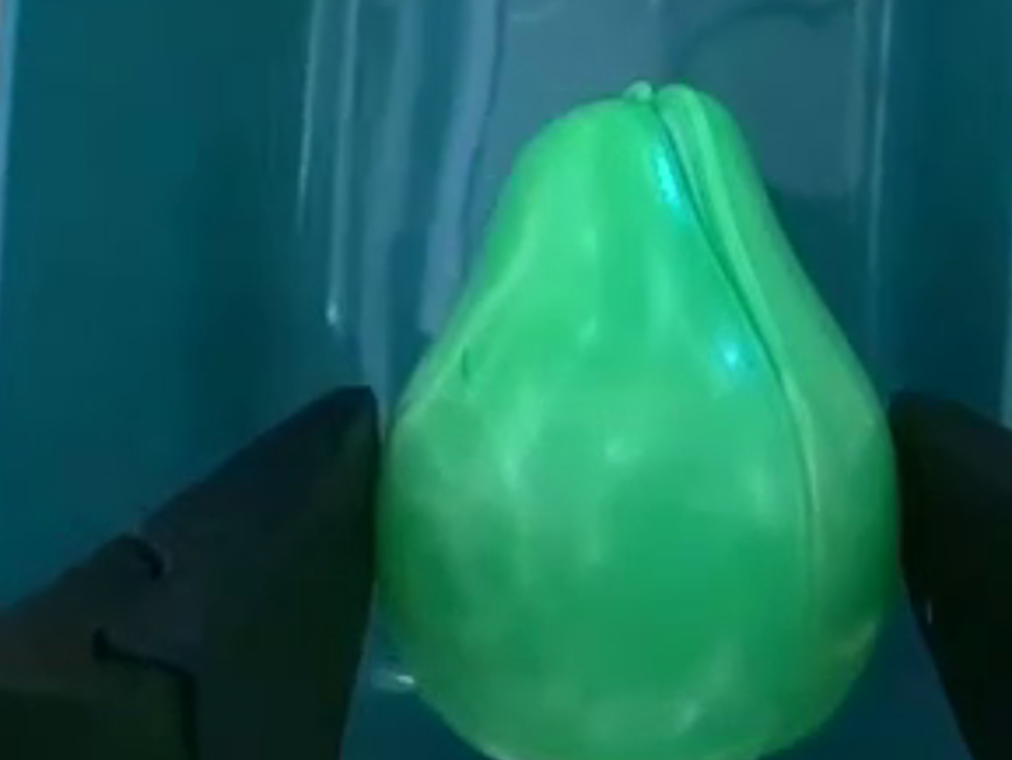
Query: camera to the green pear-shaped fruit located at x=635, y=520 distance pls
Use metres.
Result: Around 0.091 m.
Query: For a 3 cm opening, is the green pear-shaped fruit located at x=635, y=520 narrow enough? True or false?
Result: False.
